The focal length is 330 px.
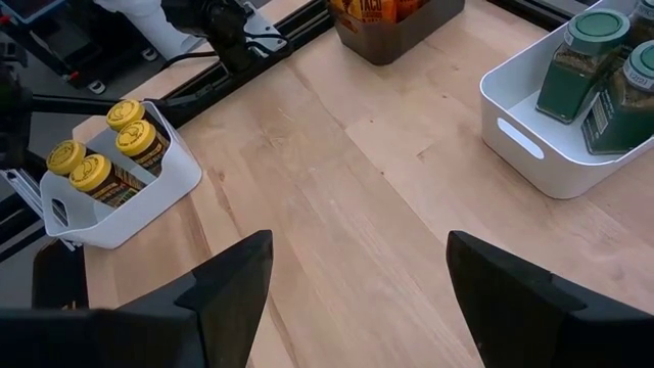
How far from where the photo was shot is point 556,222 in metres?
0.33

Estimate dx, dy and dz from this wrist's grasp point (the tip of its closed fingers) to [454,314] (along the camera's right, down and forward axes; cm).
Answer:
(11.0, 10.4, 20.5)

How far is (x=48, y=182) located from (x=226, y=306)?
1.839 ft

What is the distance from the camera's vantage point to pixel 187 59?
0.66 meters

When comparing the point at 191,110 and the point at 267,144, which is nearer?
the point at 267,144

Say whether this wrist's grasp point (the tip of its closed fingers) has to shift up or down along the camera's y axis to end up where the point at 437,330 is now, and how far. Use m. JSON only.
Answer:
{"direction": "down", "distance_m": 0.119}

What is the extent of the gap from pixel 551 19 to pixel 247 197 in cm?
46.9

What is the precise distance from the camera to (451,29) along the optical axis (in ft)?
1.63

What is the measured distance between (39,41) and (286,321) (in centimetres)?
264.6

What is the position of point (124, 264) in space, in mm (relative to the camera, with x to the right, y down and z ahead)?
(-284, 110, 459)

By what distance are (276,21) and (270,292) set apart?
0.49 m

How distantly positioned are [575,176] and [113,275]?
0.56 m

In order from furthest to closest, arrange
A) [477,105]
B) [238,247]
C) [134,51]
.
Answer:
[134,51]
[477,105]
[238,247]

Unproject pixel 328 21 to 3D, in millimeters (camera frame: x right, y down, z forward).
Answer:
(2, -285, 575)

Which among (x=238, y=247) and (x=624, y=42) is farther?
(x=624, y=42)

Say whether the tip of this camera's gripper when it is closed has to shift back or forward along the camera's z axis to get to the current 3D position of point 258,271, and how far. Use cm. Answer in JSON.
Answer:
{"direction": "back", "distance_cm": 2.2}

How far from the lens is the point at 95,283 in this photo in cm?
45.7

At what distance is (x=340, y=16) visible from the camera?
49.0 cm

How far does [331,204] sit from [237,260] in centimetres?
33.2

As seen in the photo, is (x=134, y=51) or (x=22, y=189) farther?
(x=134, y=51)

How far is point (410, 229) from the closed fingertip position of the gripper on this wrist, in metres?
0.27

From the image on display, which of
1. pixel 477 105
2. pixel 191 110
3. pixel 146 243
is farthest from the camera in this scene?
pixel 191 110

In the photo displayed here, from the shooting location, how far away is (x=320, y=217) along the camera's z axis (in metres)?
0.41

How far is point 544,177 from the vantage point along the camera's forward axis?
322 mm

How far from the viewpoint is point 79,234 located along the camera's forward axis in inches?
17.22

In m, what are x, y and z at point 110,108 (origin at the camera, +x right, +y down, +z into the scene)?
(-0.321, -0.113, 0.487)

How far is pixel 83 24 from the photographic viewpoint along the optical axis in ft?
7.11
